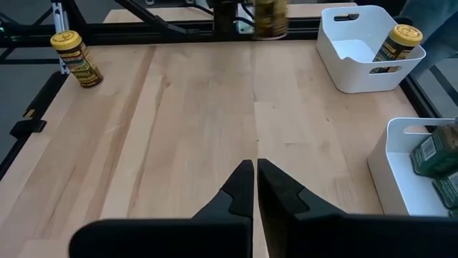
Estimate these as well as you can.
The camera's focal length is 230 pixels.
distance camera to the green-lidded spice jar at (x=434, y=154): 32cm
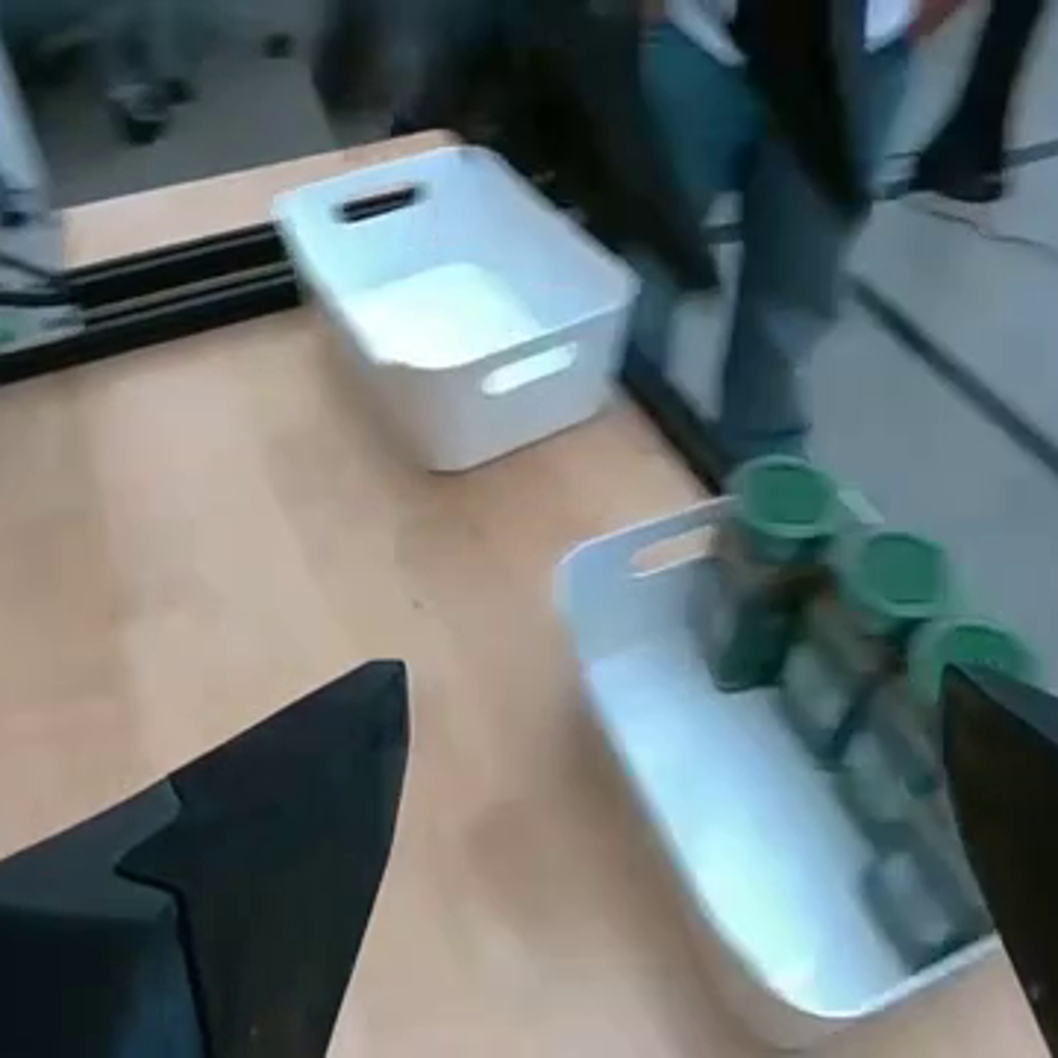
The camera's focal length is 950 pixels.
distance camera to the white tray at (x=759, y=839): 39cm
